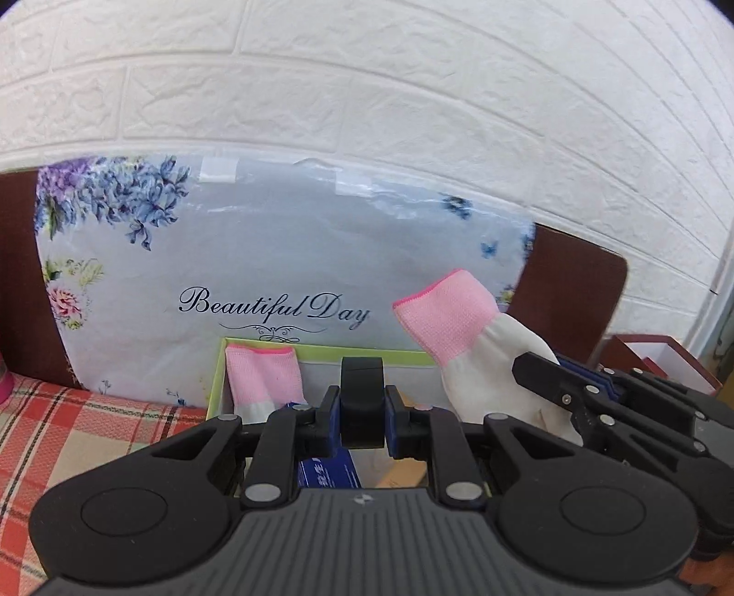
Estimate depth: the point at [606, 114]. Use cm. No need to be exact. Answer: 27cm
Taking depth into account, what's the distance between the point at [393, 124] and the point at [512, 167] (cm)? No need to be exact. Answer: 13cm
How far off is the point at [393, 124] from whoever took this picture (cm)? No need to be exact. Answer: 26cm
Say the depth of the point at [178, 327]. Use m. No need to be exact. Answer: 0.29m
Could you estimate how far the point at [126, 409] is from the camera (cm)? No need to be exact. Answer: 30cm
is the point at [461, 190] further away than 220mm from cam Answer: yes
